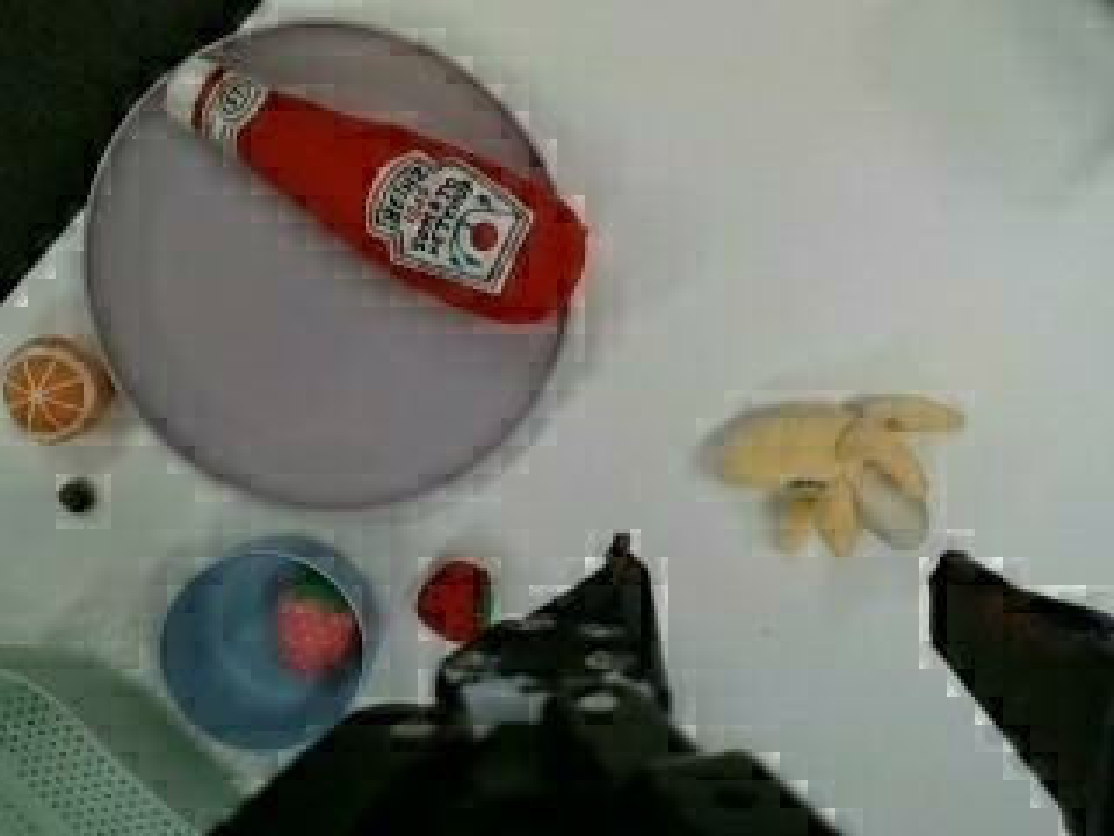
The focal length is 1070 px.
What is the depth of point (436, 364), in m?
0.573
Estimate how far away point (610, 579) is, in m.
0.148
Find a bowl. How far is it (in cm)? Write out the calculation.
Pixel: (231, 656)
Edge pixels: (190, 723), (350, 563)
Apparent size = √((350 - 190)² + (723 - 563)²) = 226 px
Real size ≈ 11.0 cm
Distance = focal length × real size / apparent size = 1070 × 11.0 / 226 = 52.1 cm
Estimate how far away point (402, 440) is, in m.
0.570
